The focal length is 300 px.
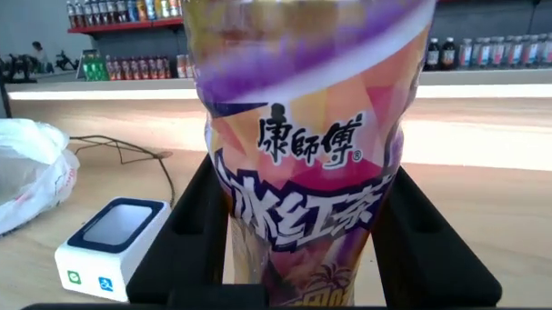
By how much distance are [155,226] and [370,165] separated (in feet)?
1.16

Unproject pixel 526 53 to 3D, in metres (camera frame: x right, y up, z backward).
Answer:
(1.229, 0.501, -1.464)

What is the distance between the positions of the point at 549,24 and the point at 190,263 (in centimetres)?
214.6

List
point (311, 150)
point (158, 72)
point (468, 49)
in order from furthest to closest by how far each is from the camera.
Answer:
point (158, 72)
point (468, 49)
point (311, 150)

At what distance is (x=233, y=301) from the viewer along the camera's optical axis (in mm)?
60

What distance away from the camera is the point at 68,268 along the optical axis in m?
0.34

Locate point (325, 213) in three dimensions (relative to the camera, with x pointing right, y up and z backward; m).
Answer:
(0.013, -0.016, -0.082)

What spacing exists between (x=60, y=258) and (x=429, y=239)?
0.40 m

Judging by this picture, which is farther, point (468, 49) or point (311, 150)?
point (468, 49)

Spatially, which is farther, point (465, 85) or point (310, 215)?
point (465, 85)

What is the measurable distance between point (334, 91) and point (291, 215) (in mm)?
36

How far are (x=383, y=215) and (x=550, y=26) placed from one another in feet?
6.88

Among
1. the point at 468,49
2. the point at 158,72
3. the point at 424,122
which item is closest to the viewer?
the point at 424,122

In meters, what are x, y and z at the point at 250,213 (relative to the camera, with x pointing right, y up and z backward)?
(-0.007, -0.017, -0.087)

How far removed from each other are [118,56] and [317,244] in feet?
8.70

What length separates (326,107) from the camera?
0.07 meters

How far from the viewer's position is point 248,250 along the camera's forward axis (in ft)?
0.32

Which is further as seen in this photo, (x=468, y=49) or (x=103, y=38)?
(x=103, y=38)

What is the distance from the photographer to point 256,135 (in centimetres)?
7.2

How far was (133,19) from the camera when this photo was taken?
2.11 meters

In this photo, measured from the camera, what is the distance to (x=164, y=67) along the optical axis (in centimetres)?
207.4

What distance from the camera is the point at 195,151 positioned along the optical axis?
2.431 feet

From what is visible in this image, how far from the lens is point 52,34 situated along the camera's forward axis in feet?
11.71
